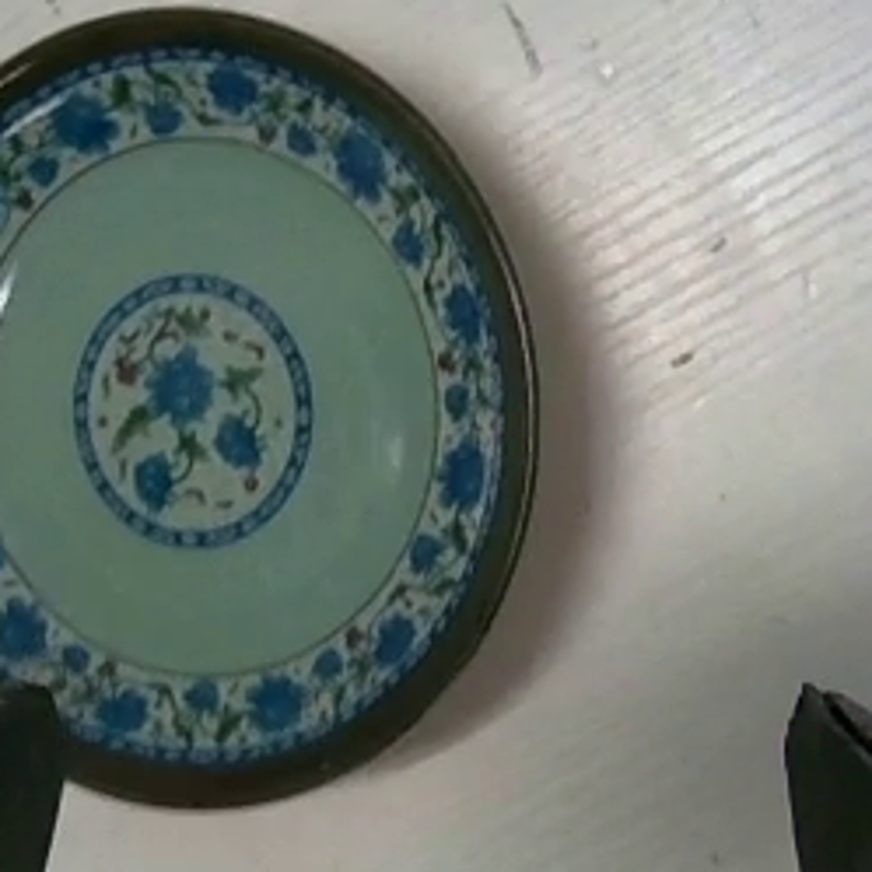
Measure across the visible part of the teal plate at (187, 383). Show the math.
Real size ≈ 14.9 cm
Edge pixels: (190, 12), (190, 803)
Size in the image = 803 - 12 = 791 px
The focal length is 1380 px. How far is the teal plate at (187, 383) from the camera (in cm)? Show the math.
Distance = focal length × real size / size in the image = 1380 × 14.9 / 791 = 26.0 cm
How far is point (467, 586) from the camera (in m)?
0.250
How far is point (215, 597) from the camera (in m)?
0.276
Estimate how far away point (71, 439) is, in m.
0.283
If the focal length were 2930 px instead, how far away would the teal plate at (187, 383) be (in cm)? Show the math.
Distance = focal length × real size / size in the image = 2930 × 14.9 / 791 = 55.2 cm
